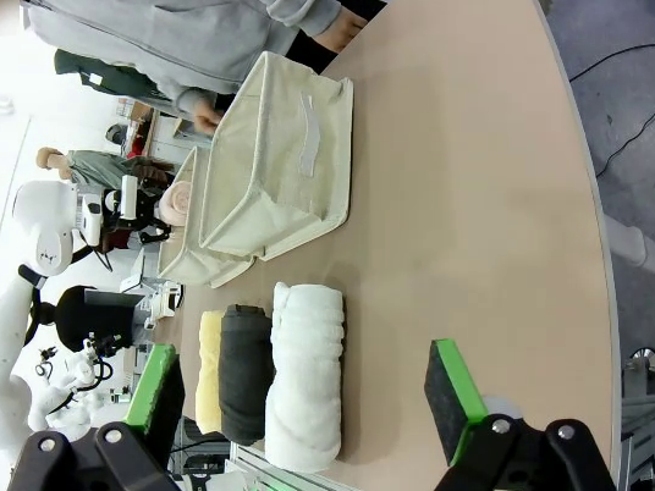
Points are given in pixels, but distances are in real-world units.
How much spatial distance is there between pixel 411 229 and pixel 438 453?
8.69 inches

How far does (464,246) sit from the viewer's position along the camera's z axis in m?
0.377

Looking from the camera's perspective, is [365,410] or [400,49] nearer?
[365,410]

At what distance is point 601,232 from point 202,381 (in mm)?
702

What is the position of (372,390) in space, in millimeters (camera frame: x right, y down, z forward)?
(48, 154, 452)

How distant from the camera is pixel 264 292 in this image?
751mm

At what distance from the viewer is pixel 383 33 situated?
0.553 m

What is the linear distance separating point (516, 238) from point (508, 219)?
0.062 ft

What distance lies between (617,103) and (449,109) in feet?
3.279

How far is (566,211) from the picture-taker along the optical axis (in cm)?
29.2

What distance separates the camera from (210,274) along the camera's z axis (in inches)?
33.98

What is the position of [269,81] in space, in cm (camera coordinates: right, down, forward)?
(-7.2, -20.7, 53.0)

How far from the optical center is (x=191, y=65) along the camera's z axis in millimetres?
747

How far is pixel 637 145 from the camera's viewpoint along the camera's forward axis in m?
0.990

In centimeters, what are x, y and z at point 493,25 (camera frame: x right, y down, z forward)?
(16.4, -21.5, 37.5)

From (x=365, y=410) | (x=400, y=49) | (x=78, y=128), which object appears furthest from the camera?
(x=78, y=128)

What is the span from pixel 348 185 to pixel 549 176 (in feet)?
0.925

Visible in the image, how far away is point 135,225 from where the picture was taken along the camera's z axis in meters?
0.783

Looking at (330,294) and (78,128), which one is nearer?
(330,294)

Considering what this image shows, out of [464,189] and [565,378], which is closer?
[565,378]

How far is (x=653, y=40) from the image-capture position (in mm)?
932

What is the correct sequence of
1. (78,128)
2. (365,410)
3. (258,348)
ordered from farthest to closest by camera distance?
1. (78,128)
2. (258,348)
3. (365,410)

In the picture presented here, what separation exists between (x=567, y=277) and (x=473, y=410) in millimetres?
227
